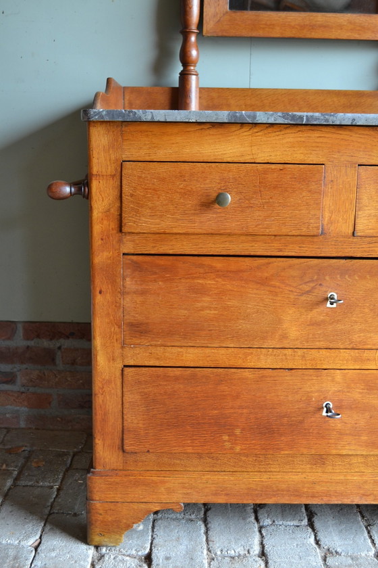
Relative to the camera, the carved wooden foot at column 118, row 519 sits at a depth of 1.708 metres.
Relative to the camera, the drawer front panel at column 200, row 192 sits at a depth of 1.579 metres.
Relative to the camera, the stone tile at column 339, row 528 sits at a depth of 1.786 metres.
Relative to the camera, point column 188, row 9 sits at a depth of 1.880 metres.
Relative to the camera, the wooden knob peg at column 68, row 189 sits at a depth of 1.614 metres.
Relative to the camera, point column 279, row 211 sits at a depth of 1.588 metres.
